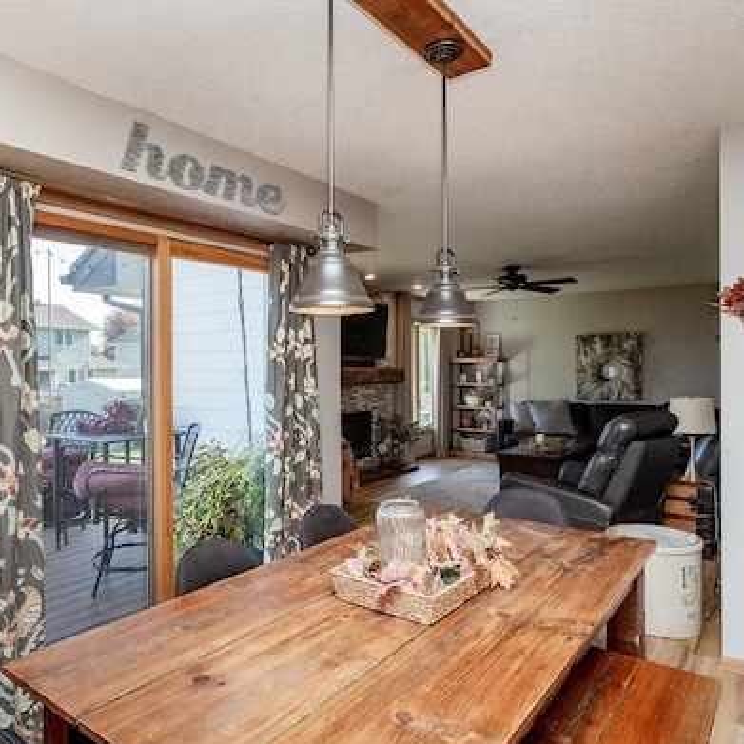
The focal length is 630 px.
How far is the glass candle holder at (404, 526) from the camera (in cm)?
183.1
